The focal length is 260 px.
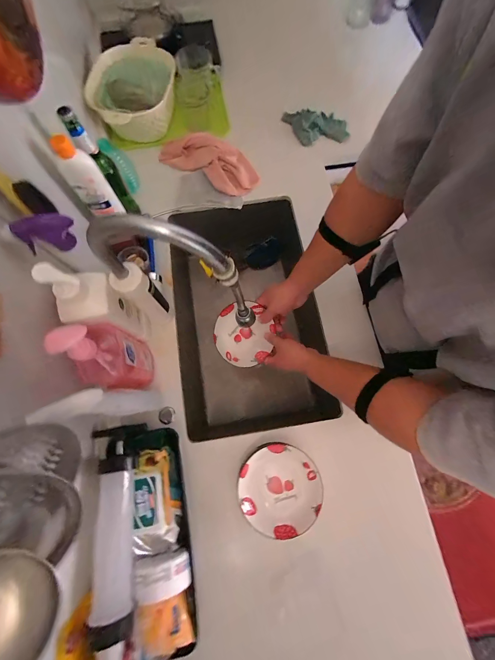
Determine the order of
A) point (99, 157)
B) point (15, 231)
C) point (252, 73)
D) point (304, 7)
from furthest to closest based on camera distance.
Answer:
point (252, 73), point (304, 7), point (99, 157), point (15, 231)

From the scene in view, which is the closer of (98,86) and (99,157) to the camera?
(99,157)

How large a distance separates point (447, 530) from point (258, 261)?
164.3 cm

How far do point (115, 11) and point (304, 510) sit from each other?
1459 millimetres

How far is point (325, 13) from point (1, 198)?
1.441m

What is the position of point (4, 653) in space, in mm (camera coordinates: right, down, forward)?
(-176, 234, 184)

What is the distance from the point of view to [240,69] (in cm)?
111.0

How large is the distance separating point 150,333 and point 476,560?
1.769m

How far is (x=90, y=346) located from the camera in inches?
15.91

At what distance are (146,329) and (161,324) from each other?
1.48 inches

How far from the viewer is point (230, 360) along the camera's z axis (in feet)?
1.982

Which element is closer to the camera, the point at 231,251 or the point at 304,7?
the point at 231,251

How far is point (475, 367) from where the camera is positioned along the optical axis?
0.805 ft

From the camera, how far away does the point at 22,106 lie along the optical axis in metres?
0.398

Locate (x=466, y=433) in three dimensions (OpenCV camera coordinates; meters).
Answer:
(0.214, 0.101, 0.249)

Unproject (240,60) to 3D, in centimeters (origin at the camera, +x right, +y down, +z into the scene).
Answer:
(-3.2, -113.7, 107.6)

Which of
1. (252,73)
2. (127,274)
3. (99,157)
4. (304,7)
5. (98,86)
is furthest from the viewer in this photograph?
(252,73)

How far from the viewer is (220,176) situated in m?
0.714

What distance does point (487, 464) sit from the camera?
0.232 meters

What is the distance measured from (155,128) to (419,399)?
898 mm

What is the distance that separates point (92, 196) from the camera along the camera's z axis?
52.7 centimetres

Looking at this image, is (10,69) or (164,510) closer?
(10,69)

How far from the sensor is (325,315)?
865 mm
